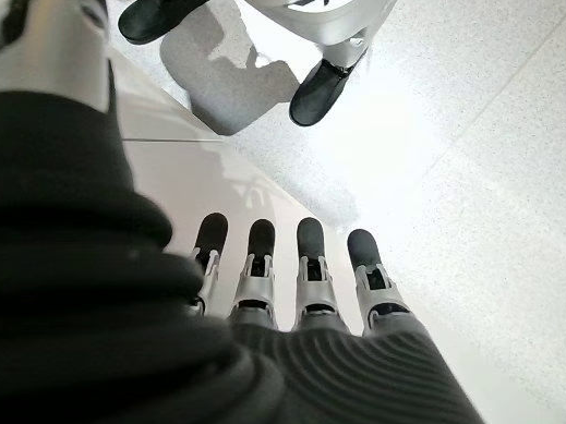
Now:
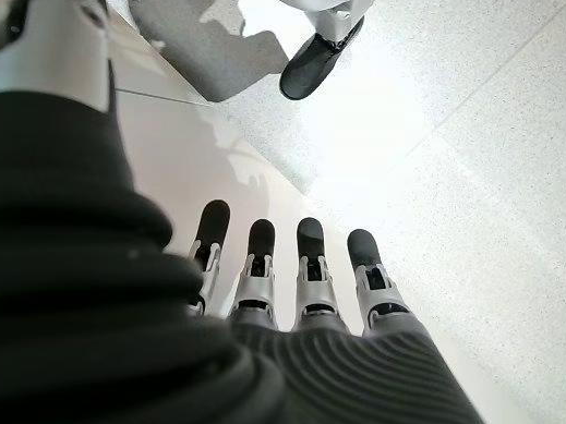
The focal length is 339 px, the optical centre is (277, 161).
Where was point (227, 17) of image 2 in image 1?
[232, 52]
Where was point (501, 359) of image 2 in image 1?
[551, 382]
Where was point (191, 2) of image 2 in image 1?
[197, 41]
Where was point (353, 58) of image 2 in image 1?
[362, 80]
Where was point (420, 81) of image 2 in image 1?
[432, 96]
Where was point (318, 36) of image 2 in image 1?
[326, 62]
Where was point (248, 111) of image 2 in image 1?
[260, 141]
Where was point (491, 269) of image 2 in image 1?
[530, 286]
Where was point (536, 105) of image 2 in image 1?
[554, 110]
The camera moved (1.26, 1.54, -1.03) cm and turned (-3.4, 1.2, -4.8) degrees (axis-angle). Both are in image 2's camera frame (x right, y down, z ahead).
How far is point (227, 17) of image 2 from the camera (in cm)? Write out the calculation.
Same point in image 1: (232, 52)
Lens distortion: small
Corrected for the turn = (232, 52) rotated by (3.4, -1.2, 4.8) degrees = (234, 25)
Parallax in y = 25 − 17 = 8 px, too small to triangulate
Depth by eye ≈ 56.4 cm
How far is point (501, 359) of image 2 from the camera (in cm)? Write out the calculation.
Same point in image 1: (551, 382)
Lens distortion: too large to triangulate
Depth by eye ≈ 57.2 cm
